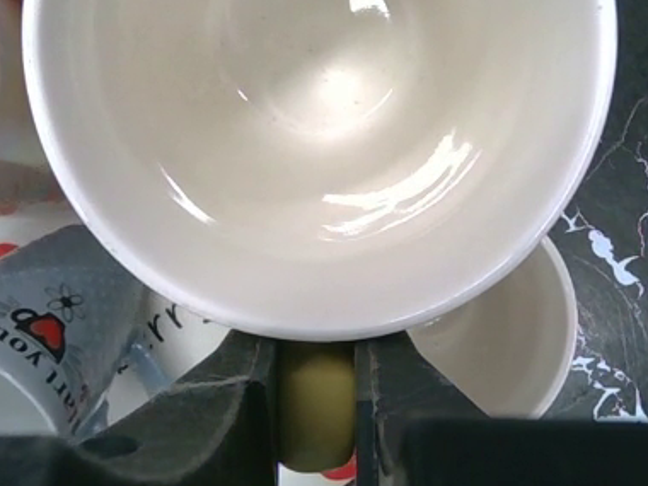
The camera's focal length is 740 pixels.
Input: Answer this for the image: point 570,237 closer to the camera than point 381,28?
Output: No
Input: What distance is point 283,179 from the camera at? Use inches.
Output: Approx. 5.1in
Input: Give the depth of point 306,179 relative to the camera. Use inches.
Output: Approx. 5.1in
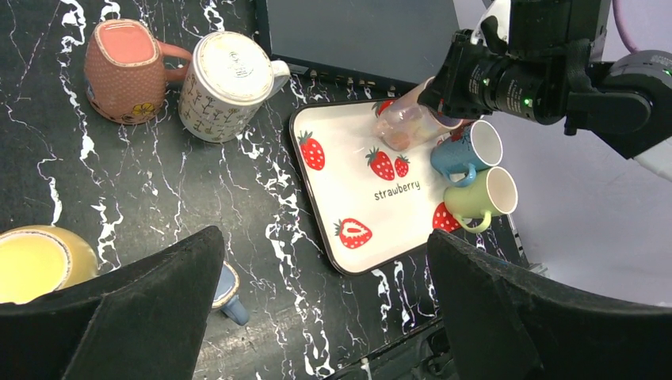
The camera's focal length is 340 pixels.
Input: Answer this for the image: point 150,272 closer to the camera than point 227,275?
Output: Yes
Input: What distance is point 298,226 from the camera at? Use inches.
Output: Approx. 18.9in
Input: Give the depth of point 63,140 relative to the camera. Use inches.
Output: Approx. 14.3in
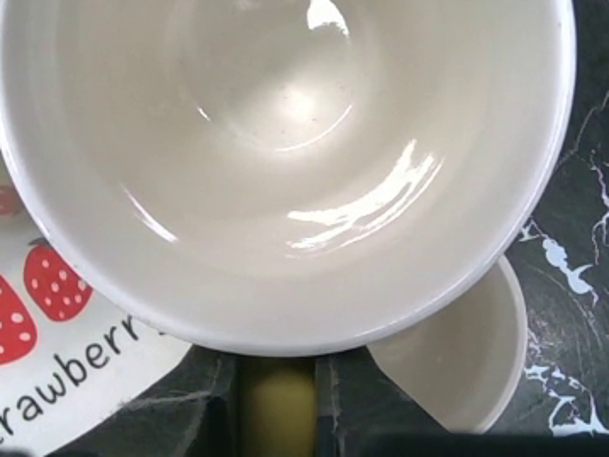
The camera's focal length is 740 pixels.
Input: Answer this for the image: point 587,321 closer to the camera than point 250,19?
Output: No
Input: What distance is point 525,257 from the camera at? Use inches.
Output: Approx. 12.5in
Input: Give the depth of point 189,218 relative to the camera. Use inches.
Output: Approx. 5.1in
